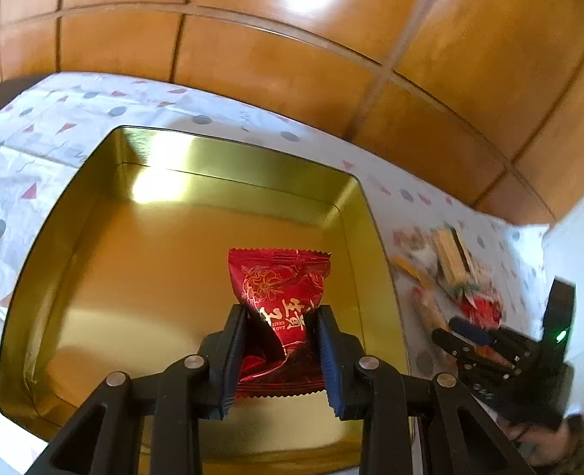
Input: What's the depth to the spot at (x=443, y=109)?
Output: Roughly 41.1 cm from the viewpoint.
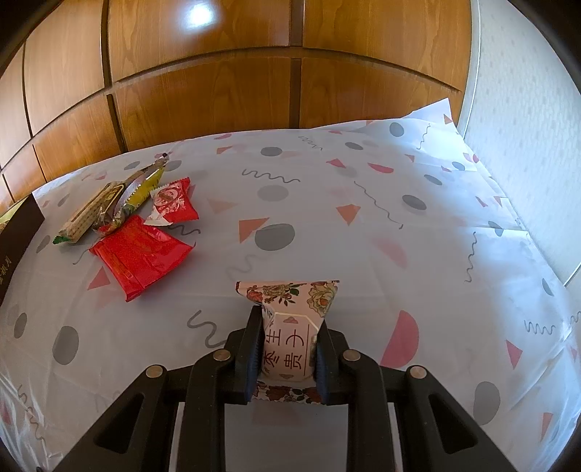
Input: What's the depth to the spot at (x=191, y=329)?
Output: Roughly 11.4 cm from the viewpoint.
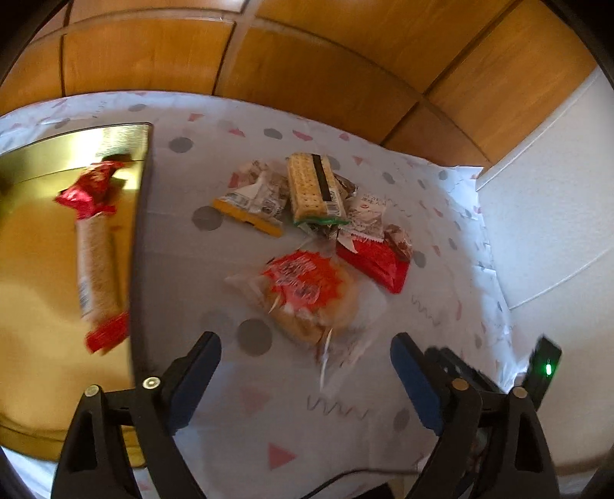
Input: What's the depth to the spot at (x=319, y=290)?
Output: Roughly 18.5 cm from the viewpoint.
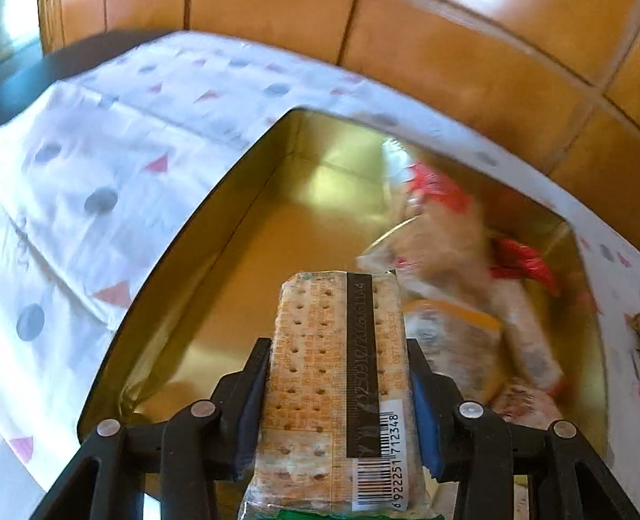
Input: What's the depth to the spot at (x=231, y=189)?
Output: Roughly 19.9 cm from the viewpoint.
